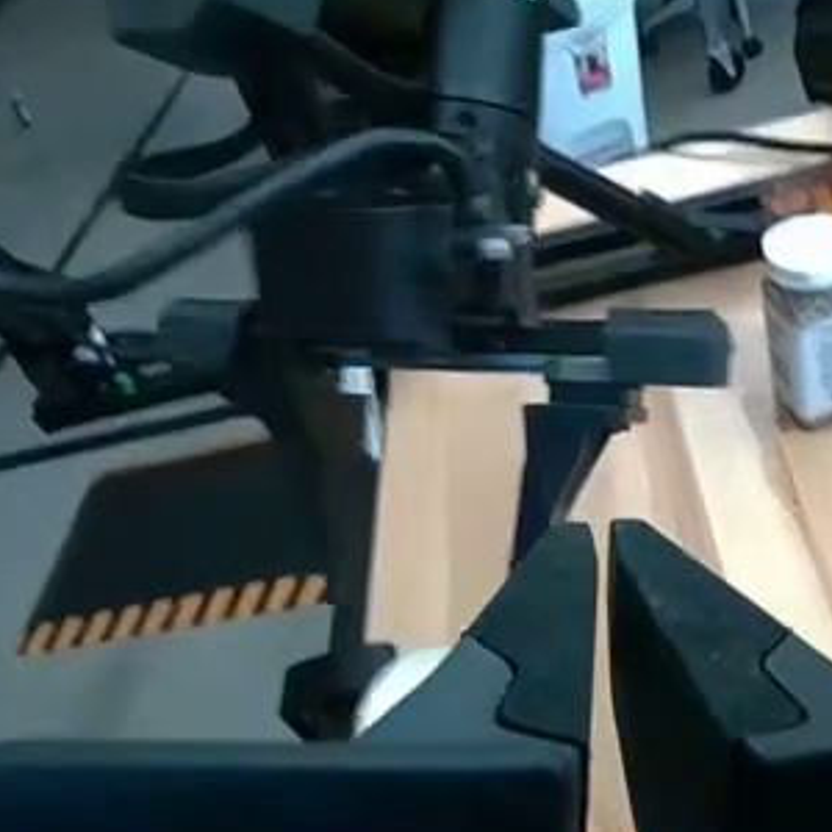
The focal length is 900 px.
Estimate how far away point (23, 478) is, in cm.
210.1
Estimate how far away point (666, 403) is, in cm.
53.0
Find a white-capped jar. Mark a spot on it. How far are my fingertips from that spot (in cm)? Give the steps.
Where the fingertips would meet: at (596, 553), depth ≈ 10.9 cm
White-capped jar: at (816, 292), depth ≈ 43.0 cm
Forward = object depth − fingertip depth = 43.0 − 10.9 = 32.1 cm
Right of the fingertips ≈ 13.7 cm
Down from the fingertips ≈ -7.0 cm
Straight-line distance = √(forward² + right² + down²) = √(32.1² + 13.7² + (-7.0)²) = 35.6 cm
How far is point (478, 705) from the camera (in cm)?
6.2
